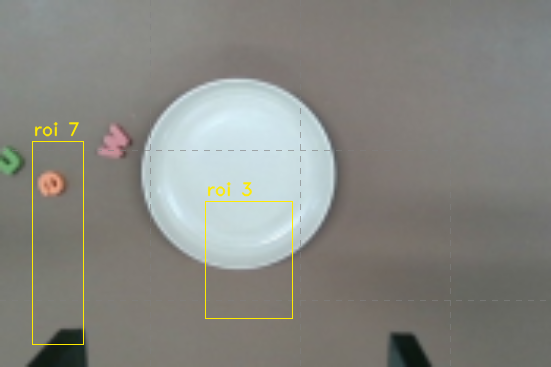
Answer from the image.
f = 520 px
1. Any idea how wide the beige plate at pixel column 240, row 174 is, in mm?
~202mm
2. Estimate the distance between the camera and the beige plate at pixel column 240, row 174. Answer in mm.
~551mm
